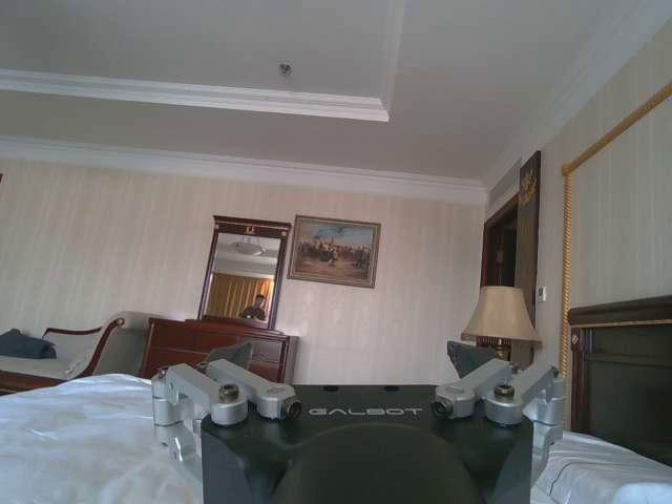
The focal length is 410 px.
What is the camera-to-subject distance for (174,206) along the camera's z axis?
385.9 centimetres

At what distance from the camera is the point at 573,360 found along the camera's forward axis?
1748mm

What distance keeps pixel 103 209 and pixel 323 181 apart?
2.119m

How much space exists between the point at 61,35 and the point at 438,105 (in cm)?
242.8

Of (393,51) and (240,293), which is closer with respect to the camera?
(393,51)

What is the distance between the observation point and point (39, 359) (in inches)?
130.94

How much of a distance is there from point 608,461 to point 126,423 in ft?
4.324

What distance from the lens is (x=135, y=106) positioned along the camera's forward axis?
312.1cm

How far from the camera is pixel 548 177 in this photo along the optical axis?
2.387 metres

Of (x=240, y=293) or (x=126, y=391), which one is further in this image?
(x=240, y=293)

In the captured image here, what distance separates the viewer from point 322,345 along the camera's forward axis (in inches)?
138.70

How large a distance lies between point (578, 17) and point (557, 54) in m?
0.241

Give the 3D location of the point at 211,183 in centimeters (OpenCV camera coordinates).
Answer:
(-112.8, -67.0, 388.4)

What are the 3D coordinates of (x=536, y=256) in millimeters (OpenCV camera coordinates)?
(1217, 17, 2425)

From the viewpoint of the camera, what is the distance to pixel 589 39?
193.2cm

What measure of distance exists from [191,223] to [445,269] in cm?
234.5

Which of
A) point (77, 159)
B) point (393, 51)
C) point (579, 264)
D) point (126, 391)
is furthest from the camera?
point (77, 159)

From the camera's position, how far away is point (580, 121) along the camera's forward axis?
208.0cm

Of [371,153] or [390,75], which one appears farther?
[371,153]

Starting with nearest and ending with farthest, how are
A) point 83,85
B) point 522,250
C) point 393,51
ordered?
point 393,51, point 522,250, point 83,85

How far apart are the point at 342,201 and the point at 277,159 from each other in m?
0.708

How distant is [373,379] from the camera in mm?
3421

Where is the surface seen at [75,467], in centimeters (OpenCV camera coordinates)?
(-48.3, 40.5, 76.9)
